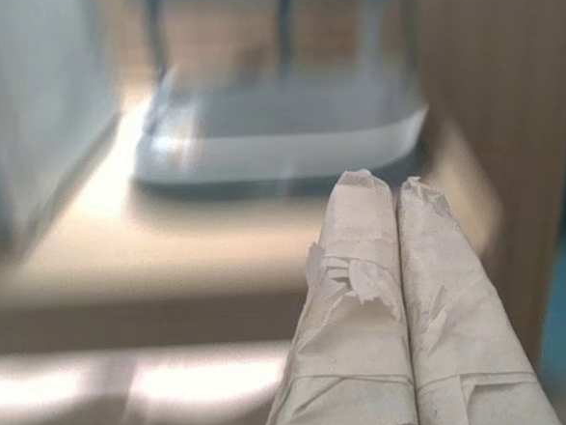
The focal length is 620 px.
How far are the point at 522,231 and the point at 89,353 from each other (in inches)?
38.62

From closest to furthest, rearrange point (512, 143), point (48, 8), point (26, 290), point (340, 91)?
point (26, 290) → point (48, 8) → point (340, 91) → point (512, 143)

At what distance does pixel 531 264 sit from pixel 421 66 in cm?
51.1

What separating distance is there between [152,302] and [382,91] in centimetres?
52.3

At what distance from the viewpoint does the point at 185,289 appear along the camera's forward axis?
572 millimetres

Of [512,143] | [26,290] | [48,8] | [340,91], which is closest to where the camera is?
[26,290]

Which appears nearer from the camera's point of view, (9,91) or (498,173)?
(9,91)

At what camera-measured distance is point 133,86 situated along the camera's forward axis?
1.040 meters

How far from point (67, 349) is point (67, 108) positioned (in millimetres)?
295

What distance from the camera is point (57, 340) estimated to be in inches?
23.79

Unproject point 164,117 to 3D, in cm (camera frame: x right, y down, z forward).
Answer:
(-14.6, -11.8, 81.3)

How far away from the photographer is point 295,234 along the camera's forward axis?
628mm

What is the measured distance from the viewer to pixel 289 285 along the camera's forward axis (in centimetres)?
56.6

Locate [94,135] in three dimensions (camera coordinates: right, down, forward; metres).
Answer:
(-0.239, -0.097, 0.837)

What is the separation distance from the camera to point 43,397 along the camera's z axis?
0.824 metres

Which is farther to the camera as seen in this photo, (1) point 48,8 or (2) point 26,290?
(1) point 48,8

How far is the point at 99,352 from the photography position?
1.997ft

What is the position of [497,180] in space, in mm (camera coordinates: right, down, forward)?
(434, -65, 1245)

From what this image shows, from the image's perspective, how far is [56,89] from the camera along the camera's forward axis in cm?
73.5

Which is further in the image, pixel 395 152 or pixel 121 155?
pixel 121 155

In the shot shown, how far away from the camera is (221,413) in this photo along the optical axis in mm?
768

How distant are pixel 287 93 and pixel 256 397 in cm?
44.2

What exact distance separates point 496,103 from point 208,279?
2.684ft
